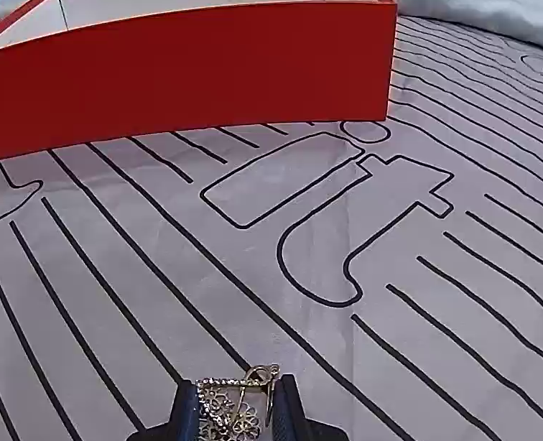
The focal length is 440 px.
Checking: how far is the silver earring at (232,414) from my camera right now?
(A) 11.8 centimetres
(B) 5.6 centimetres
A
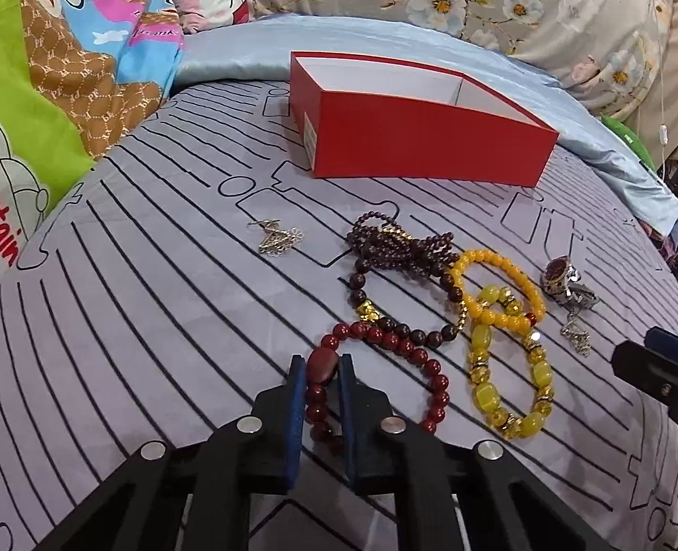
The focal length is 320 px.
Checking: how far is the small silver earring at (276,241) from my camera right now?
(A) 31.3 centimetres
(B) 17.4 centimetres
B
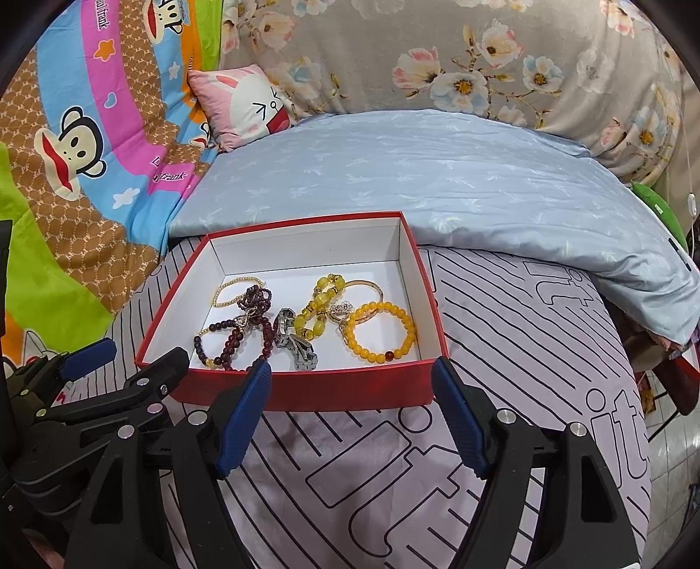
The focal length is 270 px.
Checking: how far is the point at (131,212) from my camera right now?
(A) 21.1 centimetres
(B) 37.3 centimetres
B
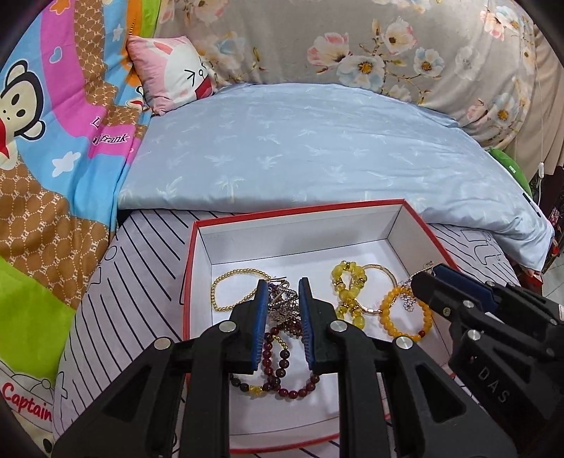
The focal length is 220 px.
Checking: how far is the red box at (416,226) from my camera right now?
(A) 29.5 centimetres
(B) 20.5 centimetres
(C) 9.9 centimetres
(D) 14.3 centimetres
B
